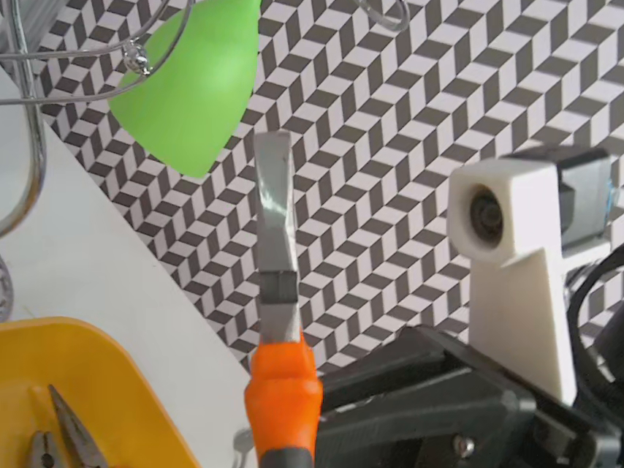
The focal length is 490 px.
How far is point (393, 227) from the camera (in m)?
0.614
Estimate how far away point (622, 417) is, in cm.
21.3
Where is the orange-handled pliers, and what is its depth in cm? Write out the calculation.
Pixel: (285, 387)
Edge pixels: (250, 423), (317, 423)
Span in the image = 317 − 250 = 67 px
Real span ≈ 1.8 cm
Distance from the camera = focal length × real span / span in the image = 490 × 1.8 / 67 = 13.2 cm
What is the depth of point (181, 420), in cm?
48.1
